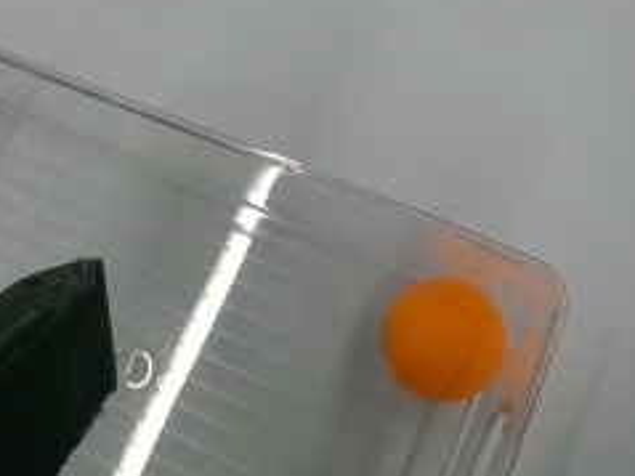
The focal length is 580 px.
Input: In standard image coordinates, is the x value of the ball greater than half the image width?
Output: yes
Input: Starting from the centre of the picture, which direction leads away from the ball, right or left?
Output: left
